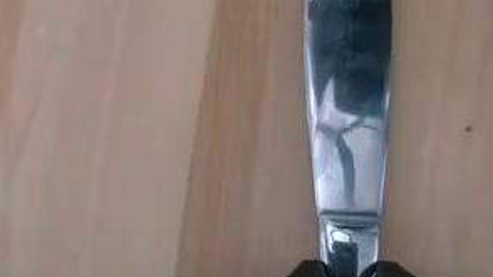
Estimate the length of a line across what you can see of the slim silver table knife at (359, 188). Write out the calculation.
Physical size ≈ 1.3 cm
Edges: (316, 188), (383, 188)
Apparent size = 383 - 316 = 67 px
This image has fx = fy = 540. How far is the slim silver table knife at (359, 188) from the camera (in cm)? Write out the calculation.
Depth = focal length × physical size / apparent size = 540 × 1.3 / 67 = 10.5 cm
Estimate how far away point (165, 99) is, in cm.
11.6
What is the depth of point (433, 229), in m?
0.11
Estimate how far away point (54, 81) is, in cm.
11.9
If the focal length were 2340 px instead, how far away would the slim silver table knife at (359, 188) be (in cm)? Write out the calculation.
Depth = focal length × physical size / apparent size = 2340 × 1.3 / 67 = 45.4 cm
